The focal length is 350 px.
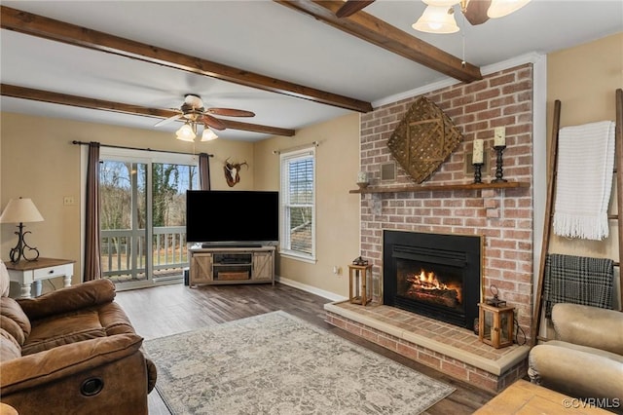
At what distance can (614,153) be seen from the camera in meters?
2.37

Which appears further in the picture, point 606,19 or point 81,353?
point 606,19

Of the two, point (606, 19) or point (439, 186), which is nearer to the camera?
point (606, 19)

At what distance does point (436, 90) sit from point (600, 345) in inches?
96.0

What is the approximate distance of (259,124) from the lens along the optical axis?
202 inches

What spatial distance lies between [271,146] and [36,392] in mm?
5042

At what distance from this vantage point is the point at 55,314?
252cm

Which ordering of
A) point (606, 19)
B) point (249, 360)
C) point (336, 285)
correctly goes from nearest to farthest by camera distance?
point (606, 19), point (249, 360), point (336, 285)

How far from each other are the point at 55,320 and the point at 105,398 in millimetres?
1219

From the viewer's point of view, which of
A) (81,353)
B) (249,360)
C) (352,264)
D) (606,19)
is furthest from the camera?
(352,264)

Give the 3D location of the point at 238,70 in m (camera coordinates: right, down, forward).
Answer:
(-0.64, -1.19, 3.01)

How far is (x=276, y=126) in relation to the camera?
17.3ft

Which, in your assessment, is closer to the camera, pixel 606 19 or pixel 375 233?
pixel 606 19

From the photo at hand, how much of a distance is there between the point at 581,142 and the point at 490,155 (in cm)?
64

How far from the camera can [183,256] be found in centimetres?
604

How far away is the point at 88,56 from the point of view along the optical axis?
108 inches

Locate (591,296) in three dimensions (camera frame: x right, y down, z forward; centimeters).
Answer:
(195, 62, 241)

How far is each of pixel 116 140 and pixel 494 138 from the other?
196 inches

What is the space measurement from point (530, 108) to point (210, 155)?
4757 mm

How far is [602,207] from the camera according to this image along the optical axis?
2400 millimetres

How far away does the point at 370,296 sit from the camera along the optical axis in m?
3.98

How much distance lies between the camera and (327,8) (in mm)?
1836

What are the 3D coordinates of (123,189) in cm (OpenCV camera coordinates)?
(-294, -28, 540)
